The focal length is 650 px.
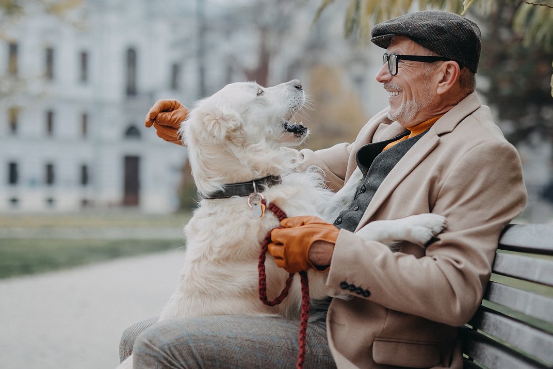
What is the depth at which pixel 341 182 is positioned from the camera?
10.8 feet

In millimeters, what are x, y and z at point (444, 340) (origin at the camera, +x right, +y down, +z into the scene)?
(558, 517, 2179)

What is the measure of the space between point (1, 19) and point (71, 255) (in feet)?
40.3

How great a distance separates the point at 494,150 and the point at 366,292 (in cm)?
60

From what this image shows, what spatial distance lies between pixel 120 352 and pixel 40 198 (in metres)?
39.8

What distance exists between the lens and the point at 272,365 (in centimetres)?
213

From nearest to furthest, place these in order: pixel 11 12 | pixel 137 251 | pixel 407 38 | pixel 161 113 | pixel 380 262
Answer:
1. pixel 380 262
2. pixel 407 38
3. pixel 161 113
4. pixel 137 251
5. pixel 11 12

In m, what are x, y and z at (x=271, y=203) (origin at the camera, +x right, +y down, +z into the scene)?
(-0.02, 0.07, 2.63)

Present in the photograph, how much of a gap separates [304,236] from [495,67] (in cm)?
1856

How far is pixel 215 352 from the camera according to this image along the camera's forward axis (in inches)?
82.4

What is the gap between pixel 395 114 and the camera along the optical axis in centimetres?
254

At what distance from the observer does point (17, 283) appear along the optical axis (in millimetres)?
9206

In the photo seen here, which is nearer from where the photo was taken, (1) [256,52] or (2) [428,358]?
(2) [428,358]

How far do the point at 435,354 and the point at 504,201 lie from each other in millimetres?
554

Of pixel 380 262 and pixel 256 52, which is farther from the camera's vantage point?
pixel 256 52

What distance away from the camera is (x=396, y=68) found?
245 cm

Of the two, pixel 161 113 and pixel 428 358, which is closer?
pixel 428 358

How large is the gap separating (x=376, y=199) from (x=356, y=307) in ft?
1.30

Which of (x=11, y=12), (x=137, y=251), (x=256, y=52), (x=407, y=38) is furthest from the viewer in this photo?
(x=256, y=52)

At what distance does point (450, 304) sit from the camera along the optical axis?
193cm

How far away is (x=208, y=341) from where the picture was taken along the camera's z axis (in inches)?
83.0

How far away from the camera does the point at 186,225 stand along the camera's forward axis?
2753mm

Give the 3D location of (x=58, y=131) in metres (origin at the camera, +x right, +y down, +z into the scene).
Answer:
(-14.12, -3.44, 42.20)
